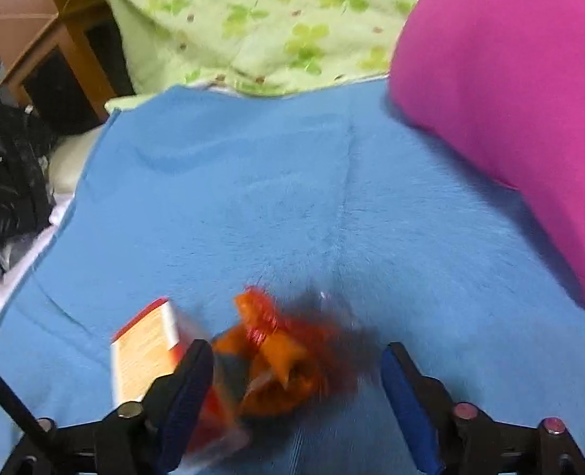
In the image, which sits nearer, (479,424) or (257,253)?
(479,424)

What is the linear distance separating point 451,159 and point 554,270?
0.433 feet

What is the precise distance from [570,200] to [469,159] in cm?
10.6

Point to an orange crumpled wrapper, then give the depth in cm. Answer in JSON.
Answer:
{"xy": [273, 357], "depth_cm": 14.3}

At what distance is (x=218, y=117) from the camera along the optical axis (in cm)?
50.0

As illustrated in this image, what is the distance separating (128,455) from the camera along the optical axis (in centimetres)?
5.8

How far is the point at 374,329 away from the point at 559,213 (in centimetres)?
12.3

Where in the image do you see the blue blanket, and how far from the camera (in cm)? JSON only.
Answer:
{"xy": [342, 213], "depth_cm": 24.4}

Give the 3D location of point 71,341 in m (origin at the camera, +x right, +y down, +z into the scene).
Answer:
(-0.215, 0.097, 0.253)

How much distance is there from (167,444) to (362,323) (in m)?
0.126

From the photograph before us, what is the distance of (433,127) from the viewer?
0.264m

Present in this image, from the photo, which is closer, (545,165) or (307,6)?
(545,165)

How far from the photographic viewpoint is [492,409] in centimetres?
11.6

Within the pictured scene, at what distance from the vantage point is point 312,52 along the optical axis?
1.973 feet

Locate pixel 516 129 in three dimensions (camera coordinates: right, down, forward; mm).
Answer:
(128, -64, 149)

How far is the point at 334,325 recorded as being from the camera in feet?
0.584

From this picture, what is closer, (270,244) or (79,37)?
(270,244)

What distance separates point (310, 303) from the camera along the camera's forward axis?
195 millimetres

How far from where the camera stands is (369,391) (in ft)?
0.472
